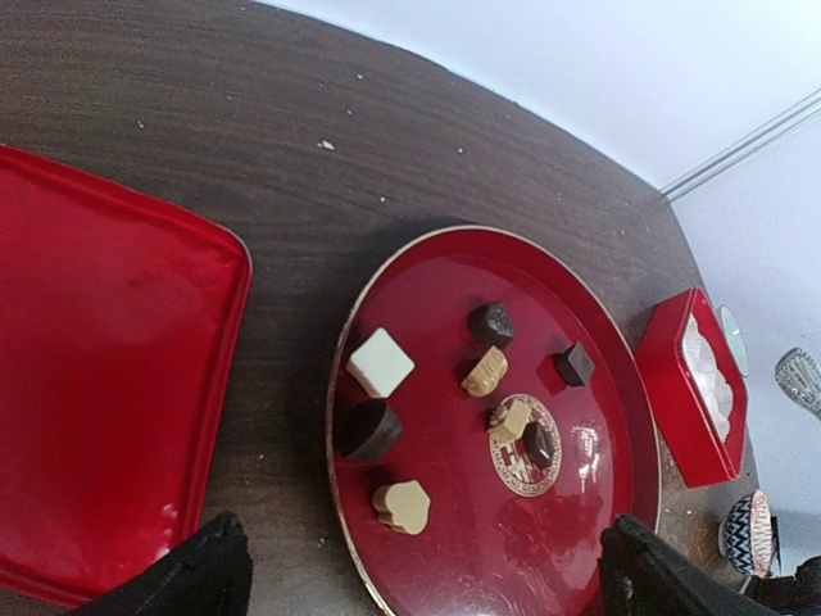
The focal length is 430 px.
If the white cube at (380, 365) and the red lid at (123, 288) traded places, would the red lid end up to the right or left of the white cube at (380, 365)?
right
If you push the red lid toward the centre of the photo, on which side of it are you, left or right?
left
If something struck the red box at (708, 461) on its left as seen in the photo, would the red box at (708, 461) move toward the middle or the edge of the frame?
the edge
